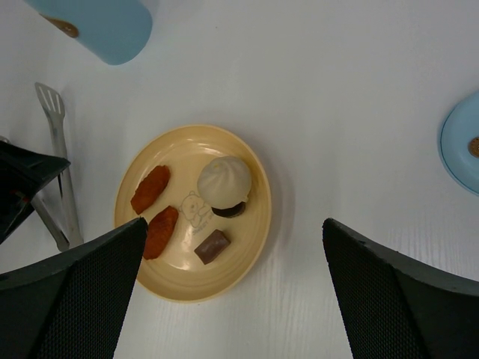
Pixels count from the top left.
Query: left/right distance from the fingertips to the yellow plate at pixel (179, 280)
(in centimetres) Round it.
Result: left 6
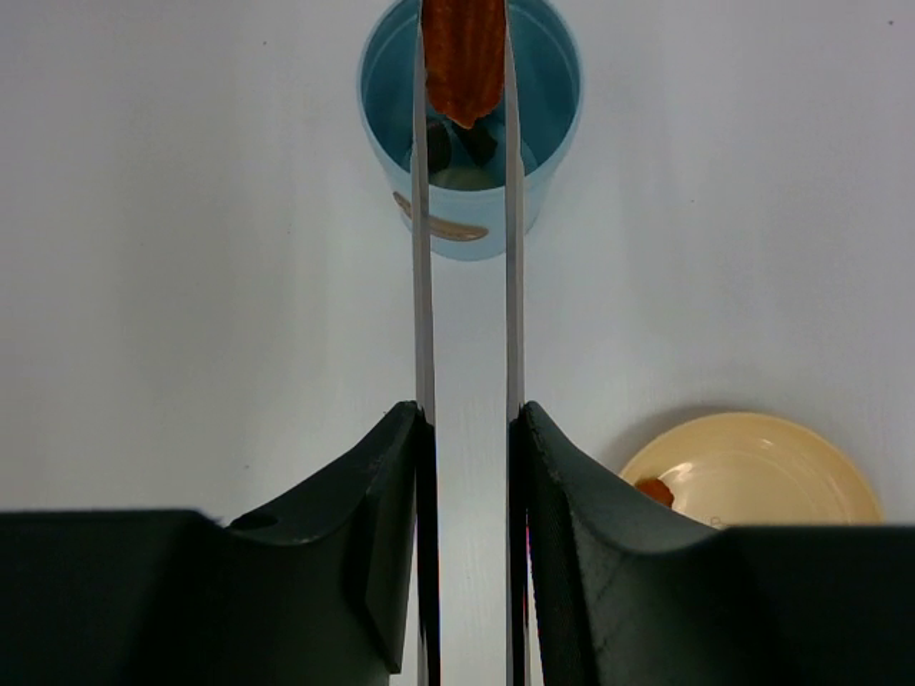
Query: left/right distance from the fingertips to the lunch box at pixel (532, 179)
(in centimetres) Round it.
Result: right 3
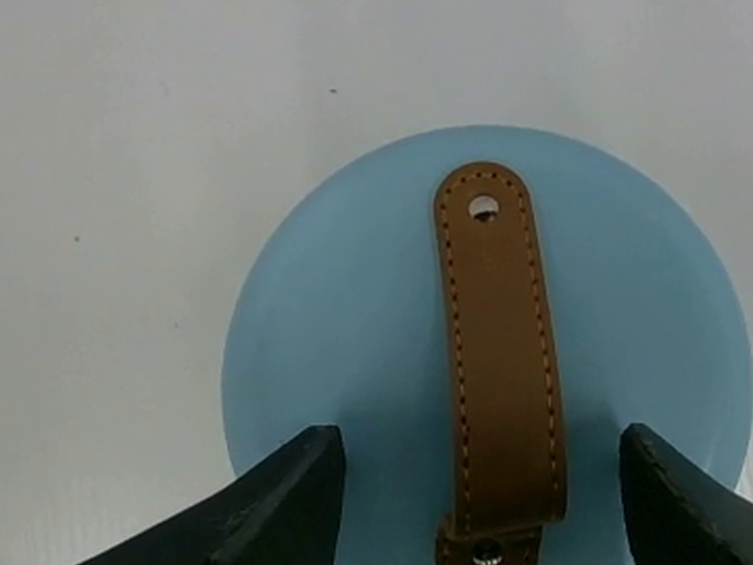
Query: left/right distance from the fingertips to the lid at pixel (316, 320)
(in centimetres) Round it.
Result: left 3
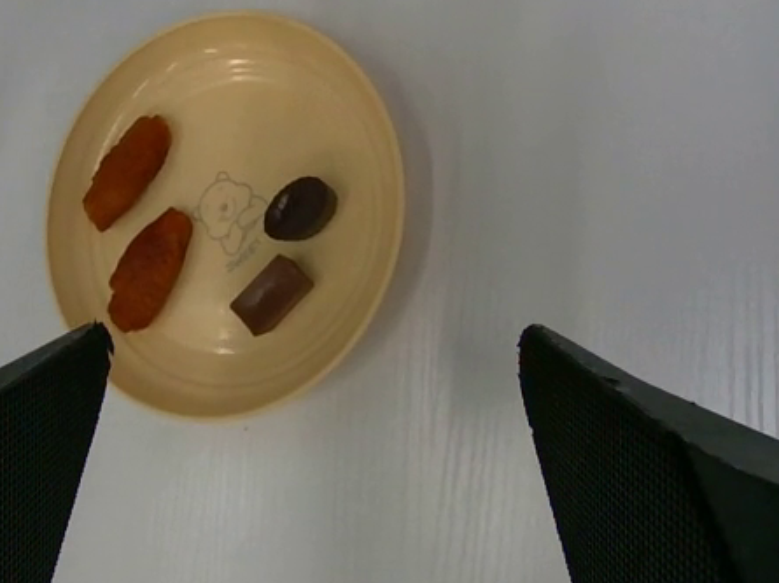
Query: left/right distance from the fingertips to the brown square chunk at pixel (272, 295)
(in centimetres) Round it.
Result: left 2
